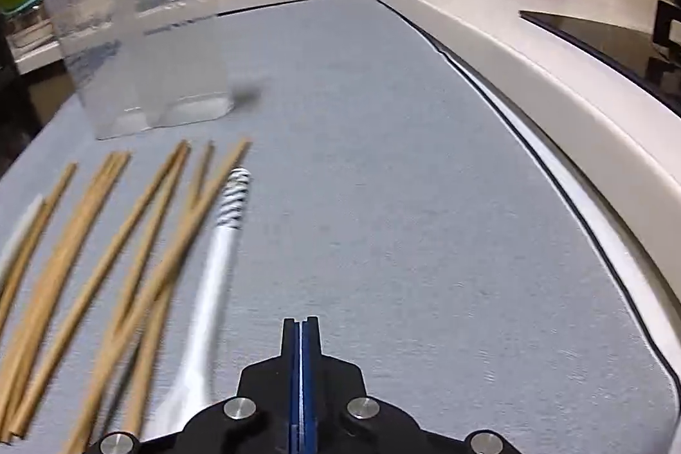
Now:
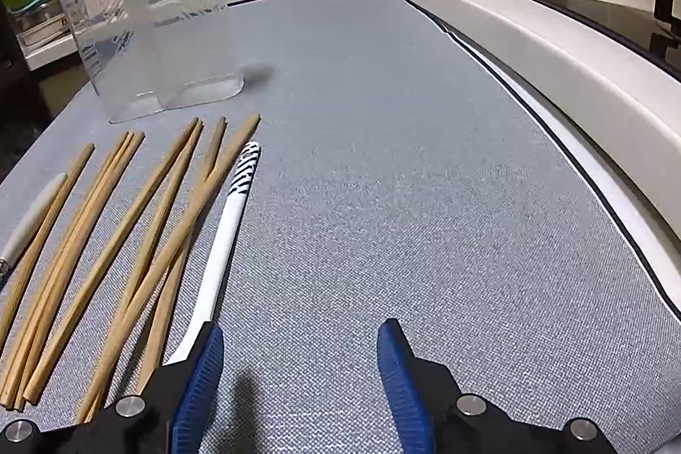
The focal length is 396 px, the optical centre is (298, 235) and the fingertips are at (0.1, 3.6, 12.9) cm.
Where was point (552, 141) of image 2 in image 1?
[544, 175]
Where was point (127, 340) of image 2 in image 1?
[112, 377]
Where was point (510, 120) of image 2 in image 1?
[503, 151]
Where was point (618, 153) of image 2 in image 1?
[609, 189]
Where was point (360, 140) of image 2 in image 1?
[351, 170]
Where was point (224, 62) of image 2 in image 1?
[214, 78]
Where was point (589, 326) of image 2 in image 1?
[574, 377]
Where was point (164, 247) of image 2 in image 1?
[150, 280]
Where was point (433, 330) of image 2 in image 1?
[418, 381]
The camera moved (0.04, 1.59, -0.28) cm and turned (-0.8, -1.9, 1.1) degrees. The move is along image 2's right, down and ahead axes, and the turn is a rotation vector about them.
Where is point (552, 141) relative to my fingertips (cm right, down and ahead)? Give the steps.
In image 1: (544, 175)
Lens distortion: too large to triangulate
Estimated depth ≈ 20.8 cm
Right of the camera ≈ 16.1 cm
Down from the camera ≈ -6.0 cm
Offset = (right, down, depth) − fingertips = (16.1, -6.0, 20.8) − (0.1, 3.6, 12.9) = (16.0, -9.6, 7.9) cm
Is that point where the fingertips would close? no
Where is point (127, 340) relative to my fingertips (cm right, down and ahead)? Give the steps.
In image 1: (112, 377)
Lens distortion: too large to triangulate
Estimated depth ≈ 15.6 cm
Right of the camera ≈ -7.4 cm
Down from the camera ≈ 4.5 cm
Offset = (right, down, depth) − fingertips = (-7.4, 4.5, 15.6) − (0.1, 3.6, 12.9) = (-7.5, 0.9, 2.7) cm
Is that point where the fingertips would close? no
